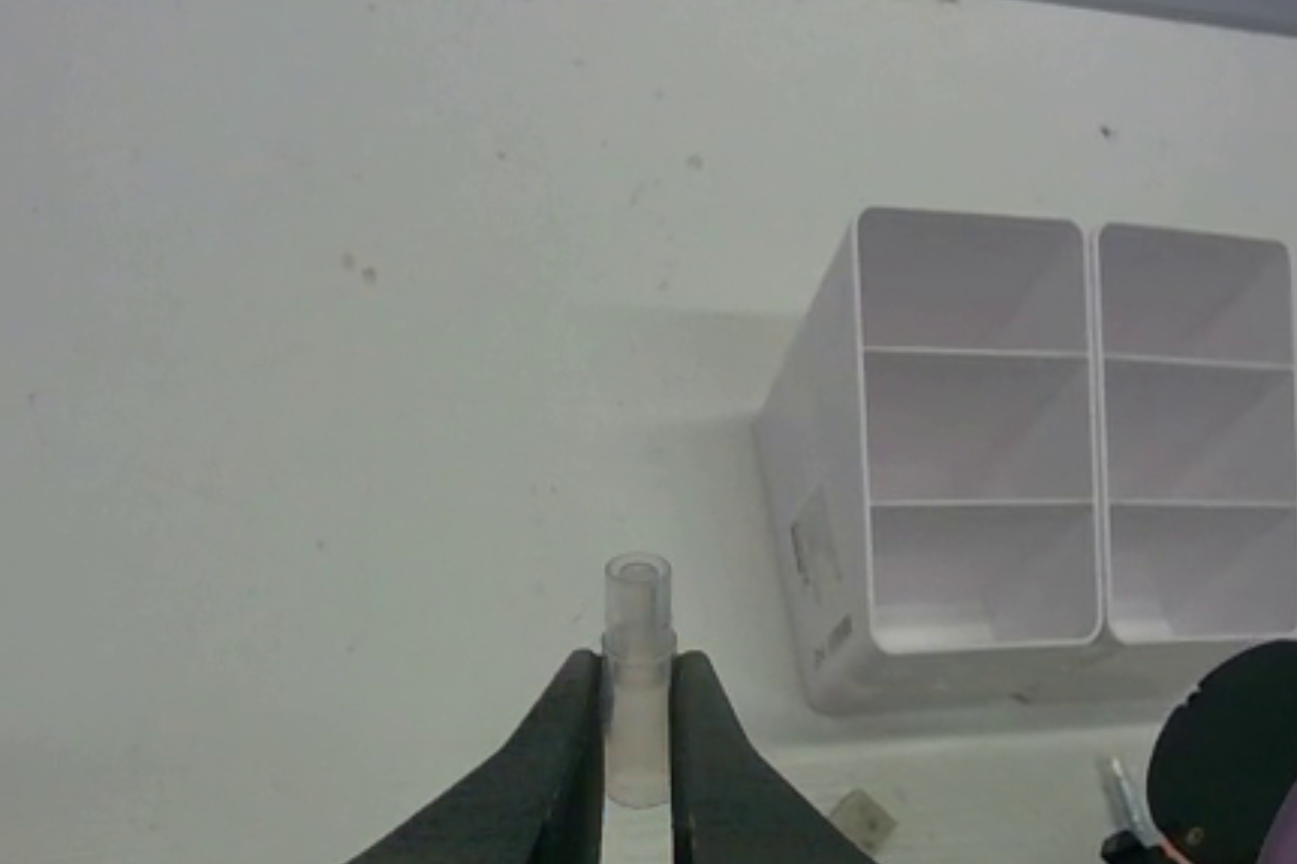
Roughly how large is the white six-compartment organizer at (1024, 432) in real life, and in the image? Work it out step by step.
True span ≈ 21.2 cm
Opposite edges: (763, 463), (1296, 445)
Span in pixels = √((1296 − 763)² + (463 − 445)²) = 533 px
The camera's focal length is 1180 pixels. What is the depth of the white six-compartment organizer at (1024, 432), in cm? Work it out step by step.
Distance = focal length × true span / span in pixels = 1180 × 21.2 / 533 = 46.9 cm
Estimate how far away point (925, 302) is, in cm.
45.6
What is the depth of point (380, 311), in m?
0.502
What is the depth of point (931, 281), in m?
0.448
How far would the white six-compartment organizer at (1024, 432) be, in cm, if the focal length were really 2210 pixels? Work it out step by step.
Distance = focal length × true span / span in pixels = 2210 × 21.2 / 533 = 87.9 cm
